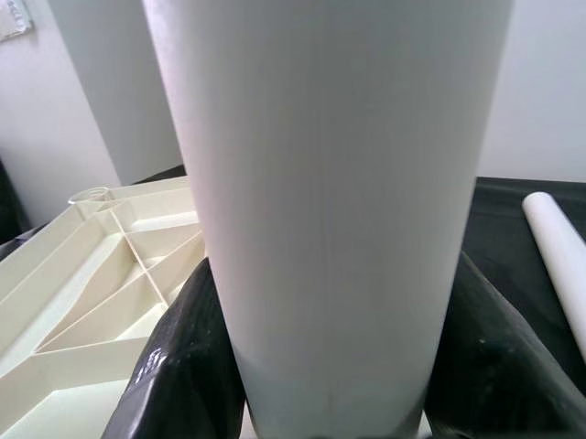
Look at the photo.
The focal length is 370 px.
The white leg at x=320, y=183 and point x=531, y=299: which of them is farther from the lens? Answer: Point x=531, y=299 is further.
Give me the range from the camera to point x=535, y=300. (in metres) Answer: 0.281 m.
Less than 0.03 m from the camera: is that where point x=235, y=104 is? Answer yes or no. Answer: No
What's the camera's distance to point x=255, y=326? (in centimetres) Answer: It's about 5.6 cm away.
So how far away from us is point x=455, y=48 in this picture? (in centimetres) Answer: The camera is 4.8 cm from point x=455, y=48.
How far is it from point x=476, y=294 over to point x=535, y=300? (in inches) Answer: Looks like 10.7 in.
